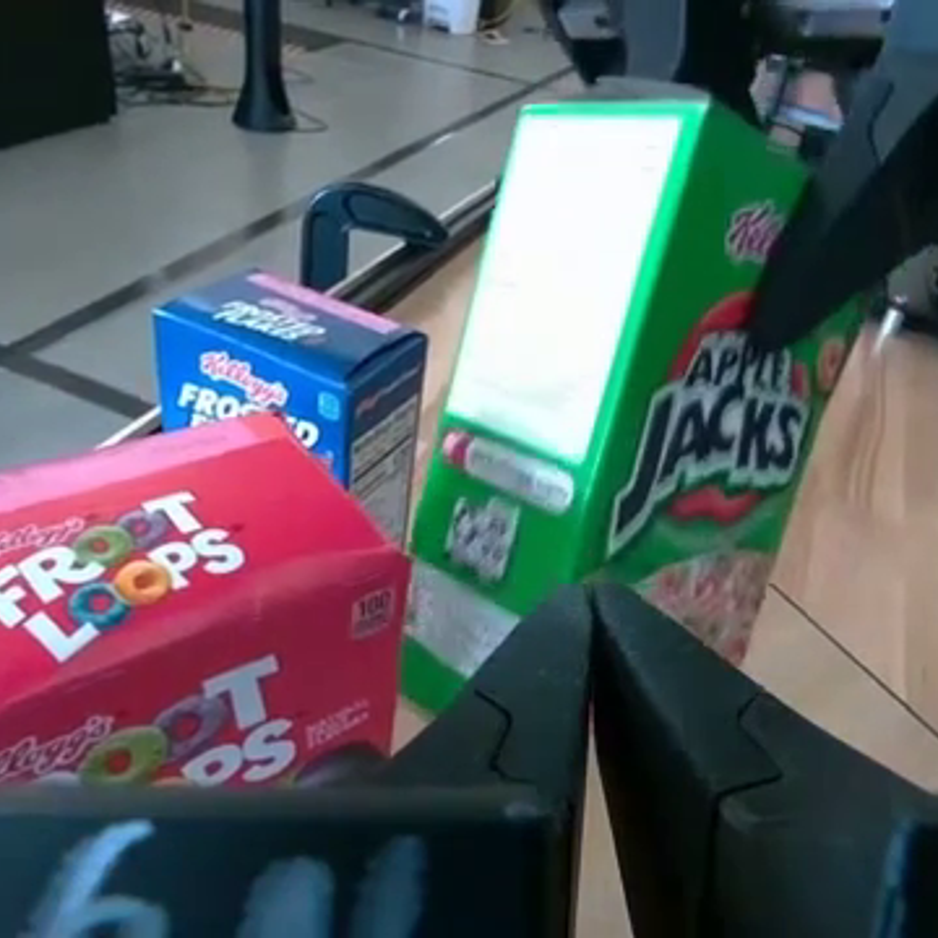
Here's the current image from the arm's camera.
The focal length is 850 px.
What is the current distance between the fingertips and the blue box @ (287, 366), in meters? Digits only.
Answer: 0.160
